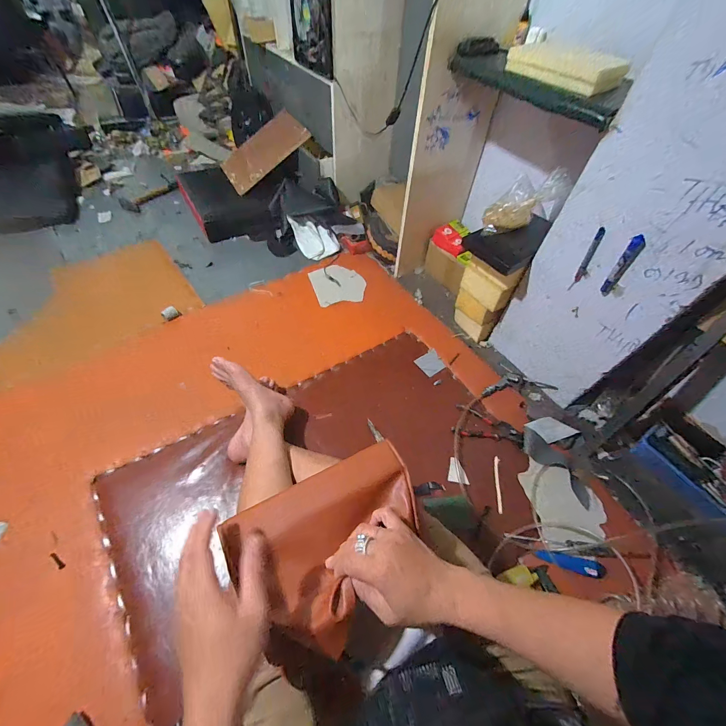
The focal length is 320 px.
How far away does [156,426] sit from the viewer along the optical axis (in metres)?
0.91

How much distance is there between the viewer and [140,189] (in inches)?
58.98

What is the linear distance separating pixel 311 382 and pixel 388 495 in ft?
1.94

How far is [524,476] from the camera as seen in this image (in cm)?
82.8

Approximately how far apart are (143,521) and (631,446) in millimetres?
1237

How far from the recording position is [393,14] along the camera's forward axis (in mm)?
1001

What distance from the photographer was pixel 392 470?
47.5cm

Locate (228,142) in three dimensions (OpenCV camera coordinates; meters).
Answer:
(-0.731, -1.196, 1.721)

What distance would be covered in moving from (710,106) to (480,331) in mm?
641

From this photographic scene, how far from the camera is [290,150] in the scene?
133.8 centimetres

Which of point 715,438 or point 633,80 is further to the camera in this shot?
point 715,438

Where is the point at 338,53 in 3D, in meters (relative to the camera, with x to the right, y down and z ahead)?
(-0.078, -1.002, 1.029)

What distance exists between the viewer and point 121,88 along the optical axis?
1.66 meters

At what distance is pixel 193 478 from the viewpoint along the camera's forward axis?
0.80 meters

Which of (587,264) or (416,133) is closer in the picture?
(587,264)

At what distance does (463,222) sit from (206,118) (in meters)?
1.53

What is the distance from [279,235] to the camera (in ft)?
4.45

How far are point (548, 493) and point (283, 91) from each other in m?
1.89

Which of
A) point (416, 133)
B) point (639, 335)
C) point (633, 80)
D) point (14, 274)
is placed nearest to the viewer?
point (633, 80)

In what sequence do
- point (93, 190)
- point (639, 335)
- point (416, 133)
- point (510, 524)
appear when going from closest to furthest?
point (639, 335) < point (510, 524) < point (416, 133) < point (93, 190)

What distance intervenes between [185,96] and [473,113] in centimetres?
163.0

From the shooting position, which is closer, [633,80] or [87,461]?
[633,80]

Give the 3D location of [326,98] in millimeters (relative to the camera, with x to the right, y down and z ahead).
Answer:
(-132, -957, 1148)
